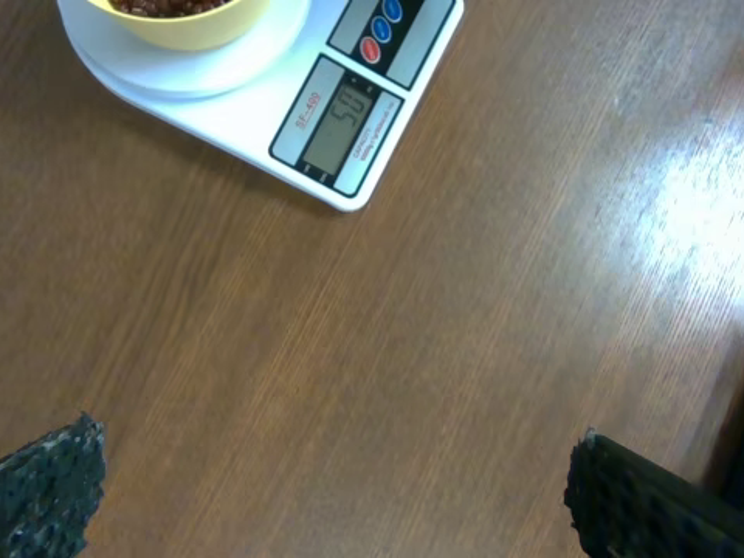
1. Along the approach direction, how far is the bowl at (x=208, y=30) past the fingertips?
Around 19.8 cm forward.
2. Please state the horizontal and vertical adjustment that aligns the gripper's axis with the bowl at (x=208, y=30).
Aligning the claw with the bowl at (x=208, y=30) in the gripper frame takes 6.5 cm to the left and 7.4 cm up.
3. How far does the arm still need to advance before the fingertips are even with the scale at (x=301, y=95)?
Estimated 23.2 cm.
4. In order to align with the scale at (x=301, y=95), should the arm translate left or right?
Left!
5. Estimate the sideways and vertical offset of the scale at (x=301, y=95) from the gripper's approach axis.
In the gripper's own frame, pointing the fingers straight at the scale at (x=301, y=95) calls for a shift of 2.4 cm to the left and 4.1 cm up.
